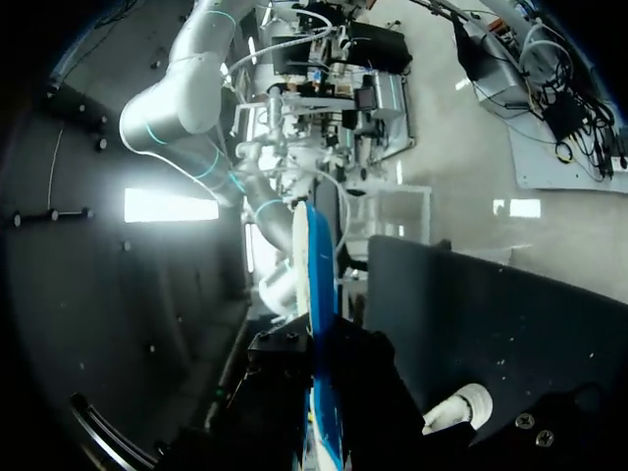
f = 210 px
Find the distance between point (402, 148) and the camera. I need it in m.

1.535

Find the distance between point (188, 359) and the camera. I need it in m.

2.760

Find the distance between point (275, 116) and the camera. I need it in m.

1.410

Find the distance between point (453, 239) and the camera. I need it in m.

1.123

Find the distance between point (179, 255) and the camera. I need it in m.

2.820

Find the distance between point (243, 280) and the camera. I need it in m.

4.864

